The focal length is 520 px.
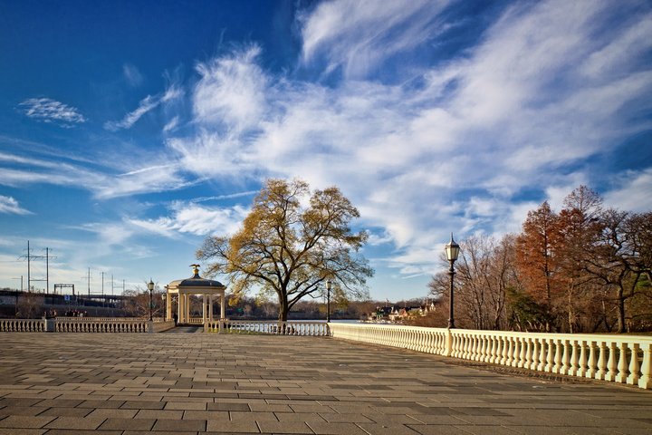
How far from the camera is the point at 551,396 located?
7875mm

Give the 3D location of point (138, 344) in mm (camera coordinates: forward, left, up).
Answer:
(19750, 7201, -4876)

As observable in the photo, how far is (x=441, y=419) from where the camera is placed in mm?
6051

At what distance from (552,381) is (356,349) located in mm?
10697

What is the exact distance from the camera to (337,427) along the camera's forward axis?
5.51m

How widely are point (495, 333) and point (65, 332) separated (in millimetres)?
27916

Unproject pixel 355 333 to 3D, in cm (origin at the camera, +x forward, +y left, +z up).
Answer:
(2698, -154, -605)

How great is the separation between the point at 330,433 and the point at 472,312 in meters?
60.4

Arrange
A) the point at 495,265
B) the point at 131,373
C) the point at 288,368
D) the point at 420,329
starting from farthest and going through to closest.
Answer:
the point at 495,265 → the point at 420,329 → the point at 288,368 → the point at 131,373

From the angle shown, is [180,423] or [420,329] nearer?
[180,423]

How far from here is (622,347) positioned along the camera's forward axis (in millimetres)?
8789

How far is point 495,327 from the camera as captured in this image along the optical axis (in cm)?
5803

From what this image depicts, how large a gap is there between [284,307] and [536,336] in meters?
28.3

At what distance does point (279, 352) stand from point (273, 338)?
1102 centimetres

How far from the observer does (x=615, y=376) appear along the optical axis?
9.27 meters

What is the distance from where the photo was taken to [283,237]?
37.8 metres

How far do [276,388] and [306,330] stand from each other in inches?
994

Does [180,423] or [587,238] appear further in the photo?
[587,238]

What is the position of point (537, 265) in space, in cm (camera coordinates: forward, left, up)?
(5050, -2072, -475)

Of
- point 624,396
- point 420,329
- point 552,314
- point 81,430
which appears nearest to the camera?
point 81,430

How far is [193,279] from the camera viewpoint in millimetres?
44062

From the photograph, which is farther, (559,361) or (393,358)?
(393,358)

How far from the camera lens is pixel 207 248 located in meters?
39.9
